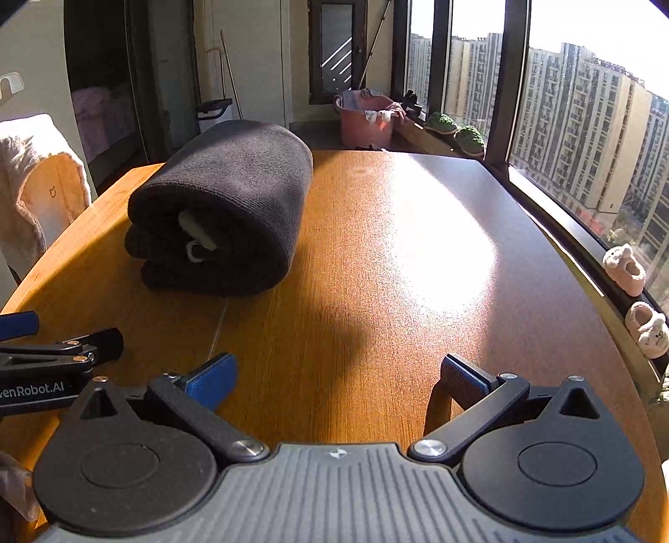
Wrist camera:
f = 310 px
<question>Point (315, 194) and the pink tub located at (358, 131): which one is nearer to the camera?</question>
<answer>Point (315, 194), by the look of it.</answer>
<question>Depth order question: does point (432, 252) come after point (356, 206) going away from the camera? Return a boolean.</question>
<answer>false</answer>
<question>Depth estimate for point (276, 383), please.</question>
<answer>149 millimeters from the camera.</answer>
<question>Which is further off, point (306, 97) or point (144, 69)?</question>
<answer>The farther one is point (306, 97).</answer>
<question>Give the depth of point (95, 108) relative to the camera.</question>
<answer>Close to 1310 millimeters.</answer>
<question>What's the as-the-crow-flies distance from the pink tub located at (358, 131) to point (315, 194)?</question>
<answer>They're about 1758 millimeters apart.</answer>
